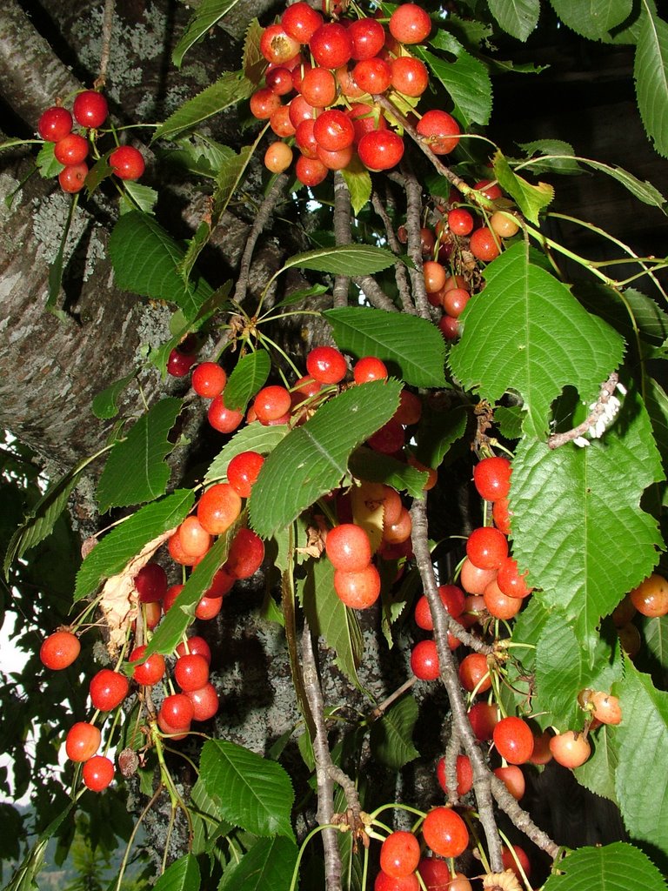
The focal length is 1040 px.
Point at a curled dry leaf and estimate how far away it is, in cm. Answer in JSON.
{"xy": [125, 595], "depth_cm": 44.2}
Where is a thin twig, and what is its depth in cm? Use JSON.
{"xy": [453, 682], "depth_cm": 42.0}
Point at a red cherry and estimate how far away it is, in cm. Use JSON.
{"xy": [445, 832], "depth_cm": 41.4}
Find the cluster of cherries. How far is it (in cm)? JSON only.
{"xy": [82, 144], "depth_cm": 53.8}
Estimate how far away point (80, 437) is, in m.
0.60
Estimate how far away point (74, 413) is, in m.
0.59
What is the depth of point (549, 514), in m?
0.42
